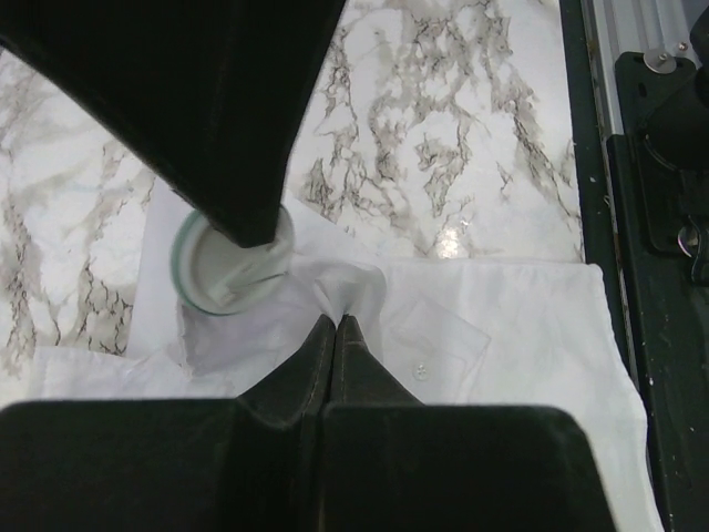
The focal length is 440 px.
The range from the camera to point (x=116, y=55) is 3 inches.
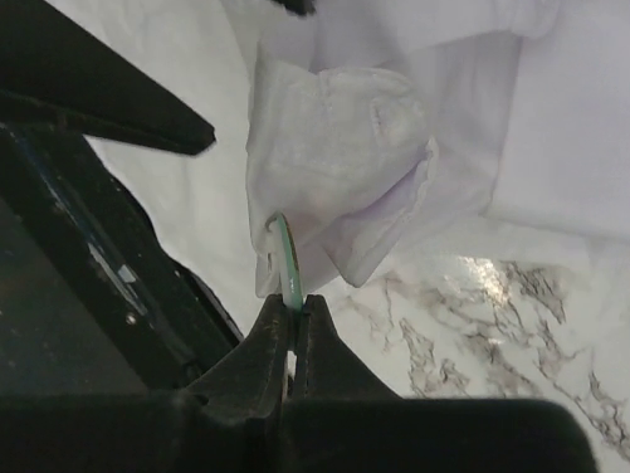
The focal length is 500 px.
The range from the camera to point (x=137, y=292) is 17 inches.
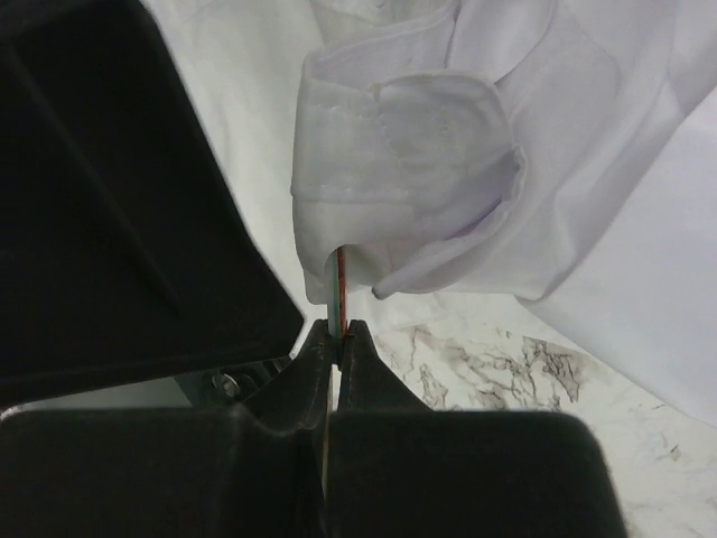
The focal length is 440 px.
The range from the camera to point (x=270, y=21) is 9 inches.
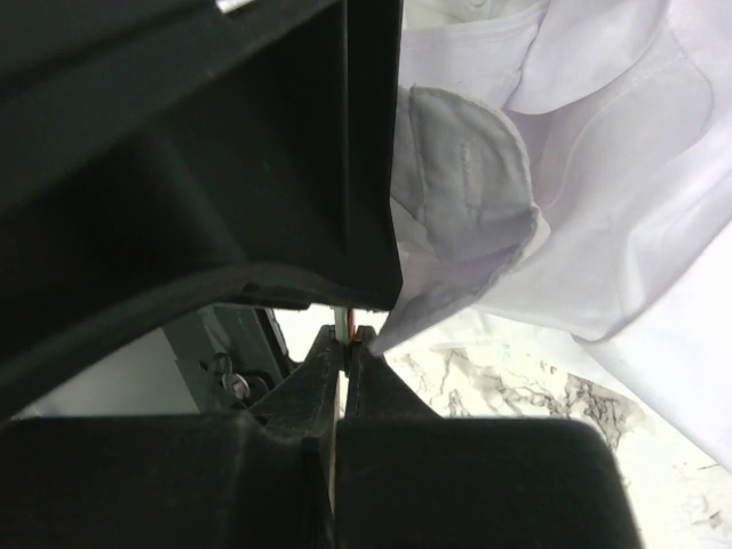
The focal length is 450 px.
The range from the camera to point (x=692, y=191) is 8 inches.
